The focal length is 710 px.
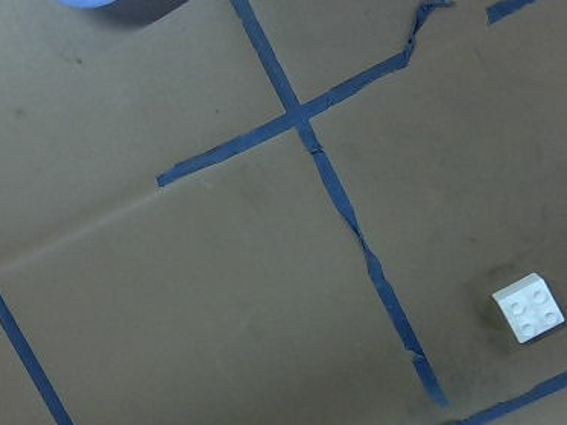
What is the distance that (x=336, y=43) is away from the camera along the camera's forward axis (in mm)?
447

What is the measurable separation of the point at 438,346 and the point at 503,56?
0.19m

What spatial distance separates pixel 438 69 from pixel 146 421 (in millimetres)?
307

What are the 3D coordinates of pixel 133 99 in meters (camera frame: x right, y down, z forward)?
(-0.097, -0.073, 0.462)

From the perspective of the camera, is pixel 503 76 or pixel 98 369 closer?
pixel 503 76

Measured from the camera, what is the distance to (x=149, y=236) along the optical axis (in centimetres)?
47.3

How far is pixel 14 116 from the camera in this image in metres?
0.47

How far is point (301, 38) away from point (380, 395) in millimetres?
242

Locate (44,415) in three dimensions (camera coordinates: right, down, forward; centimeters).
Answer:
(-16.5, 14.1, 49.6)

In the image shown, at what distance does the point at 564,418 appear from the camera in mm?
467

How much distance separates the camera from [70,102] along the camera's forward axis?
46.6 cm

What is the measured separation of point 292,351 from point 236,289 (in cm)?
5.7

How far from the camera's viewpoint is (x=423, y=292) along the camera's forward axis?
46.3 centimetres

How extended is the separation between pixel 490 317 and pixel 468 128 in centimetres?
12.6

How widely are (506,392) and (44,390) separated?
0.32 meters

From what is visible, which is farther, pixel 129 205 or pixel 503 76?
pixel 129 205

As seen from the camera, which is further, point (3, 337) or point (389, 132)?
point (3, 337)

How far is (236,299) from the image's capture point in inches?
18.67

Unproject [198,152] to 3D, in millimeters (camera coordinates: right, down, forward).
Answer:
(-55, -39, 463)

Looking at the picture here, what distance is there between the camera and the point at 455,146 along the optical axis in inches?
17.69

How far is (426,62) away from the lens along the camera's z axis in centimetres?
44.4
